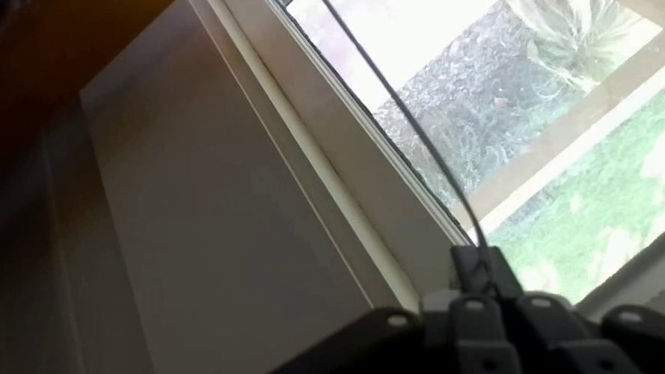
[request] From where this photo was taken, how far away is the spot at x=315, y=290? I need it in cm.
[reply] 31.0cm
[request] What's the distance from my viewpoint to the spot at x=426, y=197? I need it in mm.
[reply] 379mm
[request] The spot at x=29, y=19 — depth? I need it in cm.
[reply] 41.4cm
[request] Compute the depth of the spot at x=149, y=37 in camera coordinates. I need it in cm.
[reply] 54.5cm
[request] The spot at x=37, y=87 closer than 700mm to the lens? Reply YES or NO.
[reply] YES
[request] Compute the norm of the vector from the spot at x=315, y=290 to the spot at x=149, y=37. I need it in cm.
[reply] 34.8cm
